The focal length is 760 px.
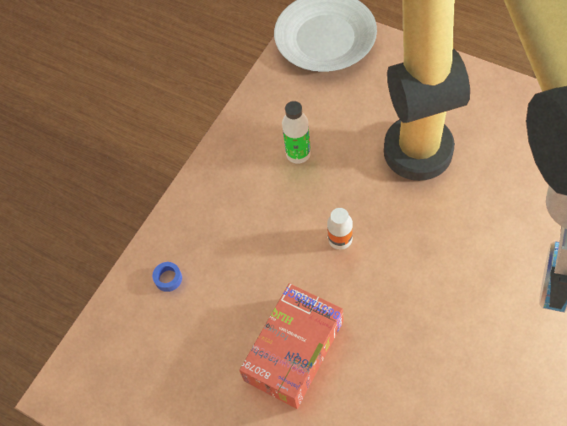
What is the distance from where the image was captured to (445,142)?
138.0 cm

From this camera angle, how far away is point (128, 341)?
1.282 meters

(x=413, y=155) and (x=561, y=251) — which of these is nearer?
(x=561, y=251)

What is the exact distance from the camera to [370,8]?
2.568 m

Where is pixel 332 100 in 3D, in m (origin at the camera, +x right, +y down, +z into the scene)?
(0.097, -0.221, 1.486)

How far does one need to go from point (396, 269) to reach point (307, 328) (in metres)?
0.206

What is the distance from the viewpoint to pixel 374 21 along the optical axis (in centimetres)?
154.2

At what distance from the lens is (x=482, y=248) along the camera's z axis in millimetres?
1313

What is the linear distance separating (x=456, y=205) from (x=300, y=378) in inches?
17.02

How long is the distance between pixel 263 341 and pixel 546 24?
0.682 meters

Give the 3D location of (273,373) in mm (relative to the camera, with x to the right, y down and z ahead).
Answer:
(-15, 248, 1173)

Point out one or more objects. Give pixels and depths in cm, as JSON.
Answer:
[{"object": "bottle", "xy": [296, 133], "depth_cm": 133.7}, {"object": "box", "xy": [292, 345], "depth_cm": 119.2}]

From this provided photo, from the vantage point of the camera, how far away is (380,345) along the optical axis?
124.6 centimetres

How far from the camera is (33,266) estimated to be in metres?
2.200

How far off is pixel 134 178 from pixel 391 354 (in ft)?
4.251

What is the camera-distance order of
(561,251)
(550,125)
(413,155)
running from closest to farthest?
(550,125) → (561,251) → (413,155)

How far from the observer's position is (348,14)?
1575 mm
